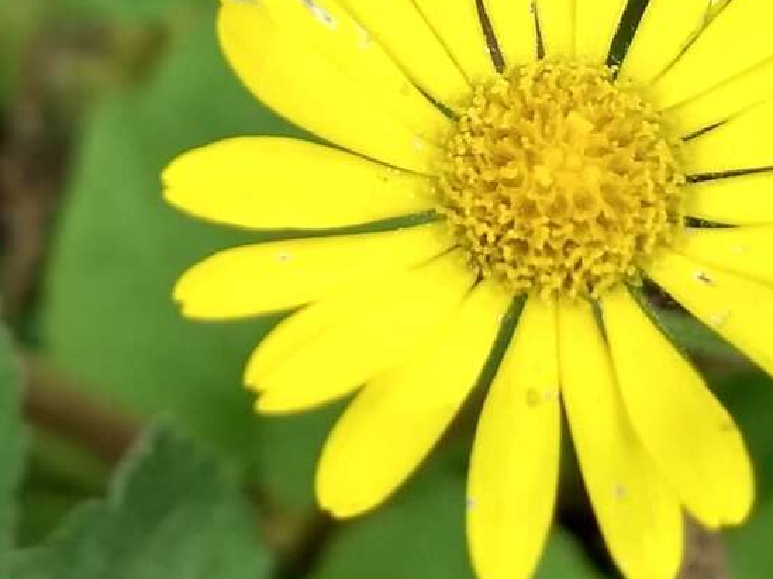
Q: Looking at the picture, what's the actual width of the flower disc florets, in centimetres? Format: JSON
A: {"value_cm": 1.5}
